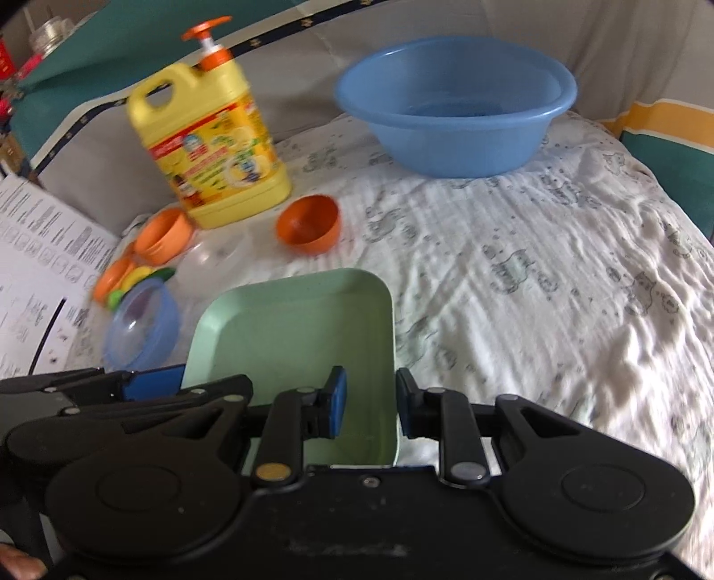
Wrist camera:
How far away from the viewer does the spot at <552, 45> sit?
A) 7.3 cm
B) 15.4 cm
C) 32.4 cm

C) 32.4 cm

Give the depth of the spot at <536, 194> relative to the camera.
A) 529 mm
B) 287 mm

B) 287 mm

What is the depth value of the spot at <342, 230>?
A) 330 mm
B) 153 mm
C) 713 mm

A) 330 mm

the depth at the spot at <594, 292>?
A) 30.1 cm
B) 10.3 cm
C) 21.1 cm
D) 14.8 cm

C) 21.1 cm

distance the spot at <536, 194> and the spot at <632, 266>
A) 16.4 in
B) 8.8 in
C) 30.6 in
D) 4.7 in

D) 4.7 in

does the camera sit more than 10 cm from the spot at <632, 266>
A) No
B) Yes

B) Yes

